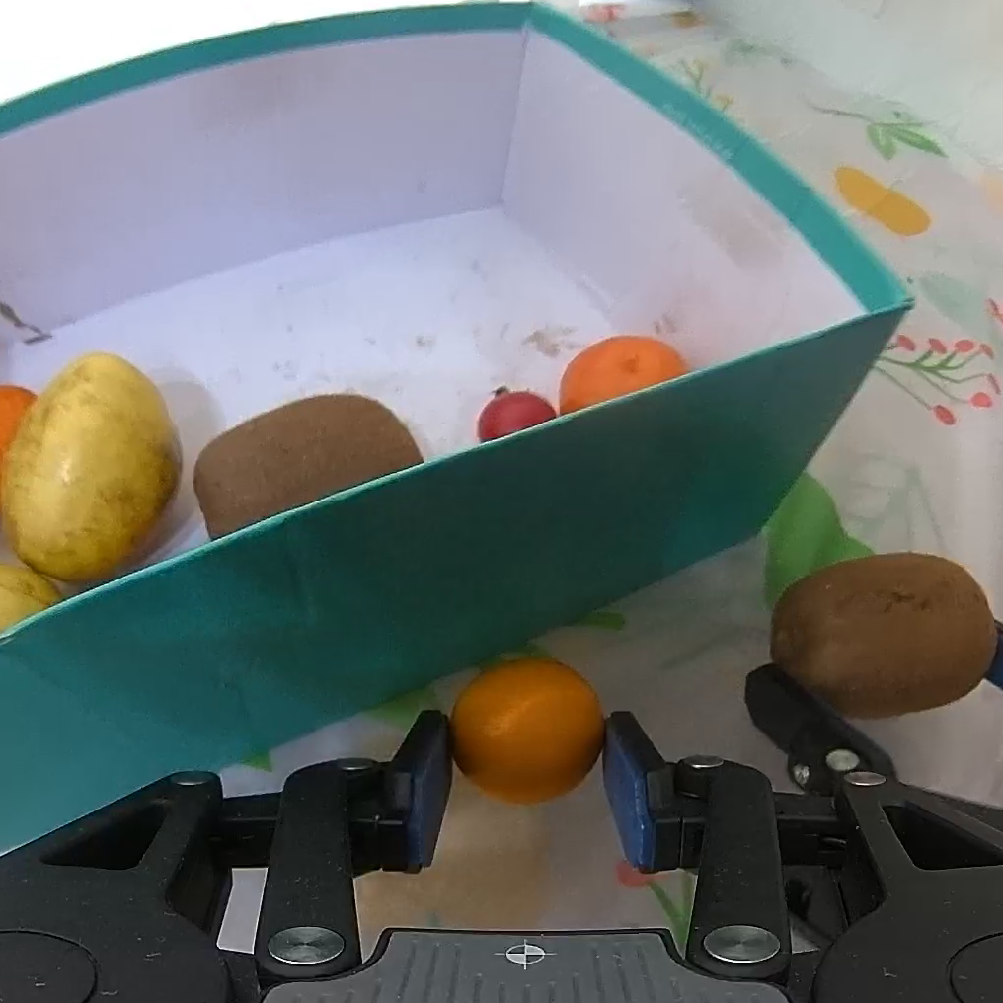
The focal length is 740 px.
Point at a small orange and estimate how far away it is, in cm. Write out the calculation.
Pixel: (528, 722)
Edges: (527, 658), (527, 803)
Span in pixels = 803 - 658 = 145 px
Physical span ≈ 2.9 cm
Depth = focal length * physical span / span in pixels = 740 * 2.9 / 145 = 14.8 cm
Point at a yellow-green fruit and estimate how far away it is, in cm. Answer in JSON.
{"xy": [89, 482], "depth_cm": 17.2}
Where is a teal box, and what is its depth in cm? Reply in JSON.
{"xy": [408, 209], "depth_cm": 30.7}
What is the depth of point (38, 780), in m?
0.134
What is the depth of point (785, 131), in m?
0.427
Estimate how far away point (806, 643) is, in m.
0.178
